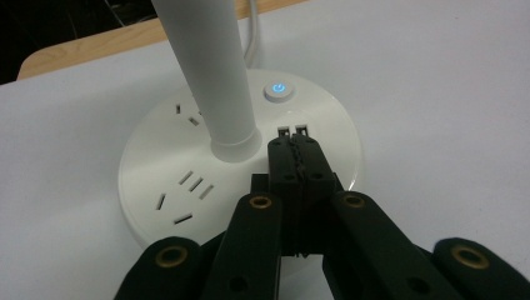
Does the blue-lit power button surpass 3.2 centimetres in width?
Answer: No.
